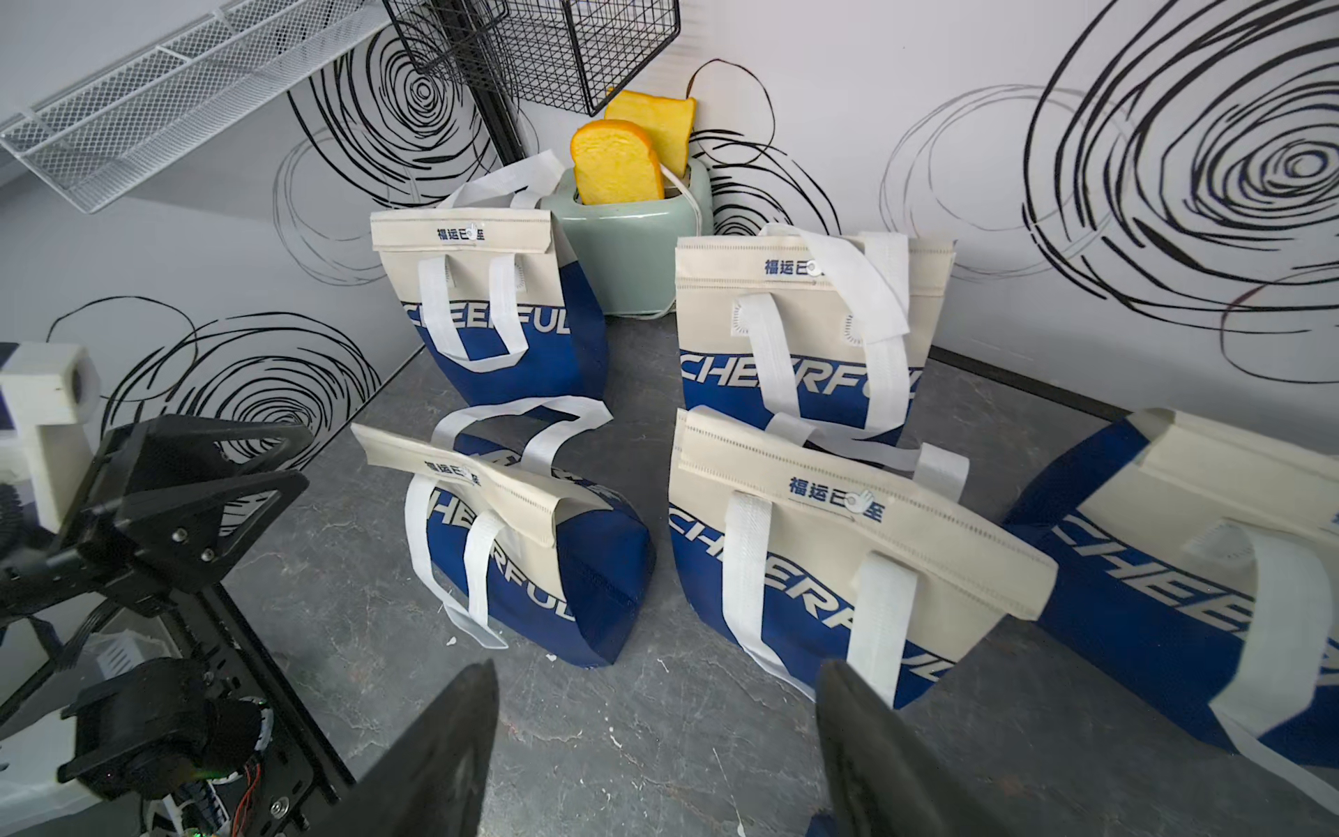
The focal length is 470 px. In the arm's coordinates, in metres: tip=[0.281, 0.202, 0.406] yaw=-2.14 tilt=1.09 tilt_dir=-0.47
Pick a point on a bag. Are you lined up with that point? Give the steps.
Bag: pixel (490, 503)
Going straight down, the gripper lands at: (744, 751)
Gap right in the picture ≈ -0.147 m
Gap up in the picture ≈ 0.124 m
Picture right, in the arm's axes = (cos(yaw), sin(yaw)) = (cos(-2.14), sin(-2.14)) = (-0.539, -0.842)
Picture up, in the arm's axes = (-sin(yaw), cos(yaw)) = (0.842, -0.539)
Move = gap right * picture right + gap up * picture up = -0.147 * (-0.539, -0.842) + 0.124 * (0.842, -0.539) = (0.184, 0.057) m
Target = tip + move = (0.281, 0.202) + (0.184, 0.057) = (0.465, 0.259) m
Length of the move = sqrt(0.184^2 + 0.057^2) = 0.193 m
Lined up (within 0.02 m)? 0.193 >= 0.02, so no
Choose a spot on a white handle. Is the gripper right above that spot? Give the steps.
White handle: pixel (504, 274)
Going straight down, the gripper lands at: (744, 751)
Gap right in the picture ≈ -0.176 m
Gap up in the picture ≈ 0.338 m
Picture right, in the arm's axes = (cos(yaw), sin(yaw)) = (cos(-2.14), sin(-2.14)) = (-0.539, -0.842)
Picture up, in the arm's axes = (-sin(yaw), cos(yaw)) = (0.842, -0.539)
Move = gap right * picture right + gap up * picture up = -0.176 * (-0.539, -0.842) + 0.338 * (0.842, -0.539) = (0.379, -0.034) m
Target = tip + move = (0.281, 0.202) + (0.379, -0.034) = (0.660, 0.168) m
Length of the move = sqrt(0.379^2 + (-0.034)^2) = 0.381 m
Lined up (within 0.02 m)? 0.381 >= 0.02, so no
